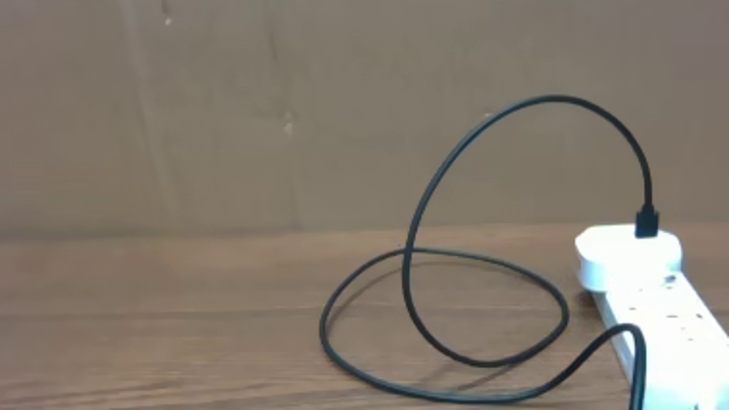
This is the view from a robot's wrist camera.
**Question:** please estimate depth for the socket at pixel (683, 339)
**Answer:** About 38.4 cm

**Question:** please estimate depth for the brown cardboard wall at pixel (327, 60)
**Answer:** About 59.4 cm

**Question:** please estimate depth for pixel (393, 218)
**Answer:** About 64.6 cm

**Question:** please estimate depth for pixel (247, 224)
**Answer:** About 66.9 cm

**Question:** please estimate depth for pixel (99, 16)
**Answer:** About 60.4 cm

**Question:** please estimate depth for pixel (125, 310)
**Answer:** About 53.5 cm

